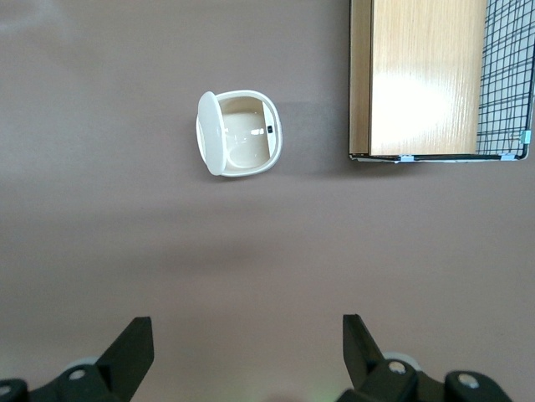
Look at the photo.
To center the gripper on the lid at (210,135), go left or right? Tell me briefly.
left
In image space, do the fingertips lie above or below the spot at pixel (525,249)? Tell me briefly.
The fingertips appear below the spot at pixel (525,249) in the picture.
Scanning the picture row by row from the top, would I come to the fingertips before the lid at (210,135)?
No.
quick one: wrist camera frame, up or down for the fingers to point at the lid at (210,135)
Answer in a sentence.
Shift up, then it points at the lid at (210,135).
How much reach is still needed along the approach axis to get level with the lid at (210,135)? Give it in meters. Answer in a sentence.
It's 0.341 m.
